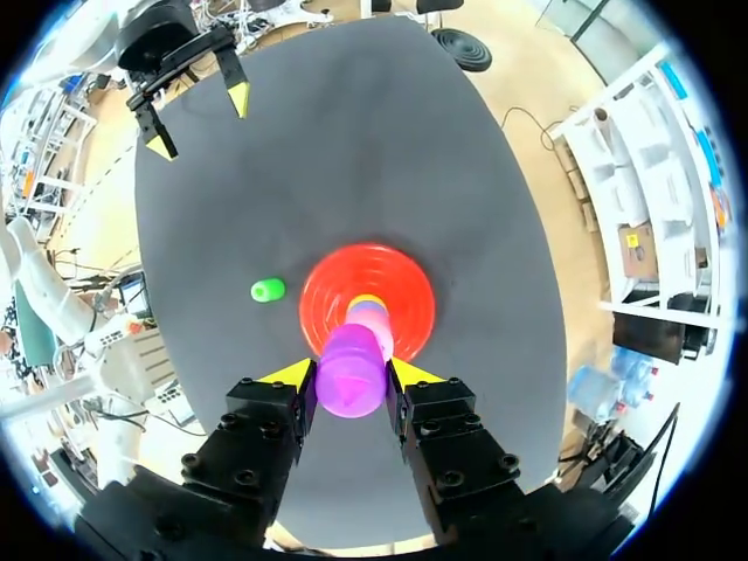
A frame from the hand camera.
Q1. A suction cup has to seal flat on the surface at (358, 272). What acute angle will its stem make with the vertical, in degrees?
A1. 3 degrees

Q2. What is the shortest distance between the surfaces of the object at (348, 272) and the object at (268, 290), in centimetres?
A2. 2.6 centimetres

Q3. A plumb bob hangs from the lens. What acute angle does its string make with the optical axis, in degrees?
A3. 2 degrees

